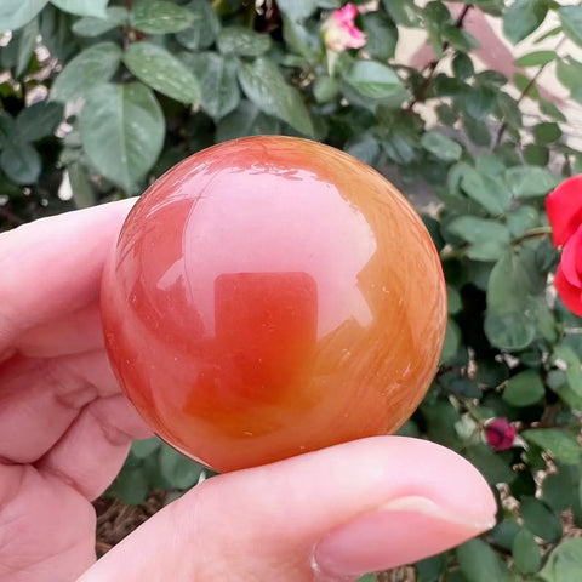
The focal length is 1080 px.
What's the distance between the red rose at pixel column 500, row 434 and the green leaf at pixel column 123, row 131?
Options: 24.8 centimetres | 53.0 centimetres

24.8 centimetres

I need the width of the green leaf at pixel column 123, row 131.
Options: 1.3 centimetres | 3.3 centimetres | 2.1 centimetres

3.3 centimetres

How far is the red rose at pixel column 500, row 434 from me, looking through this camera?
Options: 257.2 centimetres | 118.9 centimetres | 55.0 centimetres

55.0 centimetres

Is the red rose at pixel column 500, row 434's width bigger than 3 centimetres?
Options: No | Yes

No

